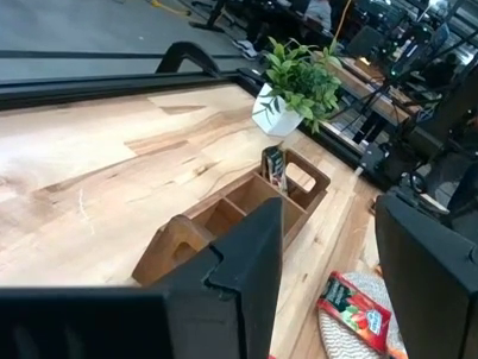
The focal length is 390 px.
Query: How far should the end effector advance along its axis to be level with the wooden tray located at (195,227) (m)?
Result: 0.13 m.
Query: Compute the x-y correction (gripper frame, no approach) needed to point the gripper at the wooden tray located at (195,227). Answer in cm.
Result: 8 cm to the left, 8 cm down.
